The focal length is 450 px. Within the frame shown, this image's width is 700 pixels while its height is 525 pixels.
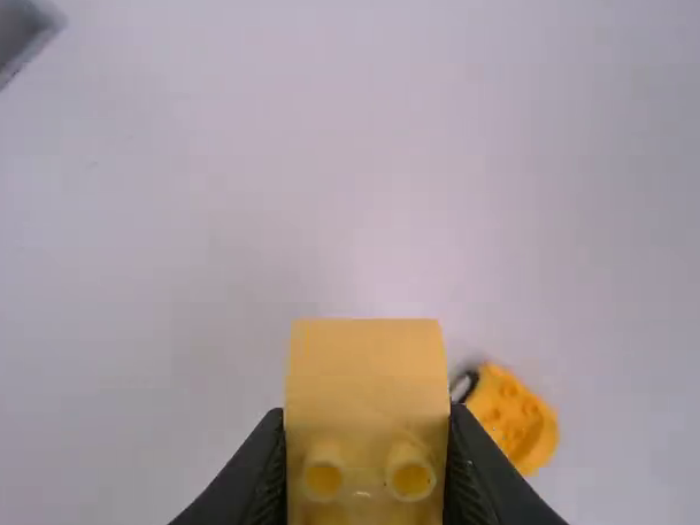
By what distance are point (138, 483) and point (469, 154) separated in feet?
0.903

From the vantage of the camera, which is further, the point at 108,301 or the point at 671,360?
the point at 671,360

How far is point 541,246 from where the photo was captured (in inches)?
11.13

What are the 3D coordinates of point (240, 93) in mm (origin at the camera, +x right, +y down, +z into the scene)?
(-66, -103, 277)

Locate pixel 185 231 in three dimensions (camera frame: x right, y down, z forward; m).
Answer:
(-0.096, -0.018, 0.266)

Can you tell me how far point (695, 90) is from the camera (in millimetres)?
302

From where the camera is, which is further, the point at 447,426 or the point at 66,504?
the point at 66,504

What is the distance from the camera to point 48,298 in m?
0.257

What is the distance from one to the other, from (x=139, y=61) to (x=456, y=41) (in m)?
0.198

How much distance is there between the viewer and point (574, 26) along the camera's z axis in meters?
0.299

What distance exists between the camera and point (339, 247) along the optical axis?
0.893 ft

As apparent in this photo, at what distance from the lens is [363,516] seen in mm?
84

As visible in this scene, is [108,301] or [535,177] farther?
[535,177]

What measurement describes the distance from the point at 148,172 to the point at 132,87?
2.09 inches

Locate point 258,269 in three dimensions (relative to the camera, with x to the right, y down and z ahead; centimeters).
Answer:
(-5.4, 0.4, 26.7)

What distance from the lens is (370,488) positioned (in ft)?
0.277

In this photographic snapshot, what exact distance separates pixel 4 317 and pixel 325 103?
8.71 inches

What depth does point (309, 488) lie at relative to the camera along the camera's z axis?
0.081 meters

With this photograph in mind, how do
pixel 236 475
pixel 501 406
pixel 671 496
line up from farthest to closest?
pixel 671 496
pixel 501 406
pixel 236 475

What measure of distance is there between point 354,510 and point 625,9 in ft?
1.196

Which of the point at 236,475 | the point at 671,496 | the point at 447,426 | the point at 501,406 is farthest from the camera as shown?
the point at 671,496

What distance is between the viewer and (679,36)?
305 millimetres
